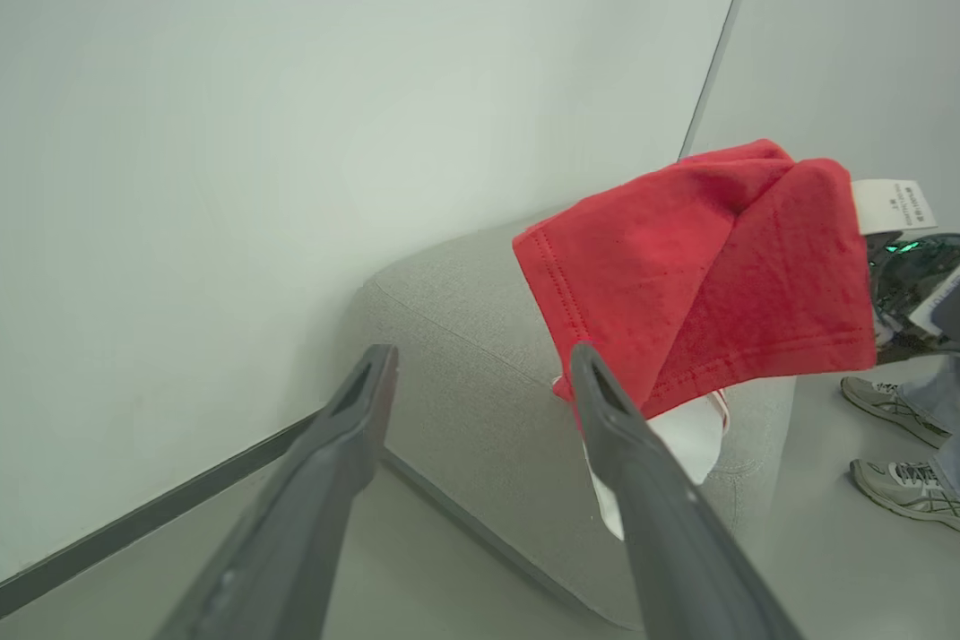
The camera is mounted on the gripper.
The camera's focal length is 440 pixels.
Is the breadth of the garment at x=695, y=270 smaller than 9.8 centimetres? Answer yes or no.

No.

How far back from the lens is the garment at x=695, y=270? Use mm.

223 millimetres from the camera.

